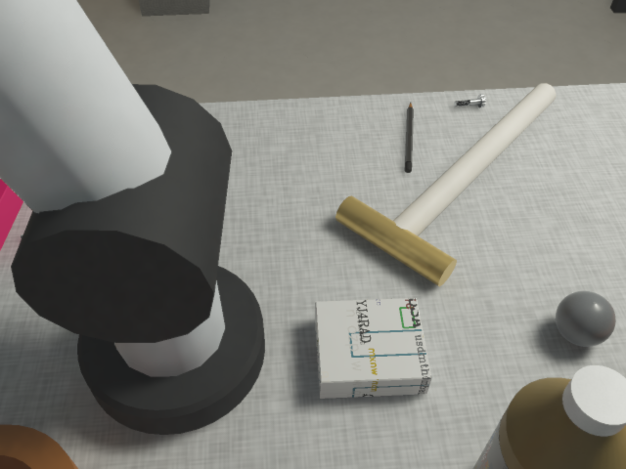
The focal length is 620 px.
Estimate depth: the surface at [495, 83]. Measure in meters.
2.259
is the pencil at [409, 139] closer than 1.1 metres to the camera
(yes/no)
Yes.
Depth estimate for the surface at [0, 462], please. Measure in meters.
0.390
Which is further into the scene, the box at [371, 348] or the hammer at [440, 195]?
hammer
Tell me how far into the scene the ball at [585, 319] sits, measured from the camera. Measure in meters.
0.460
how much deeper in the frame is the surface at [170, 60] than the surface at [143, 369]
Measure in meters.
1.912
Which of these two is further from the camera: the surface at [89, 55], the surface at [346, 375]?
surface at [346, 375]
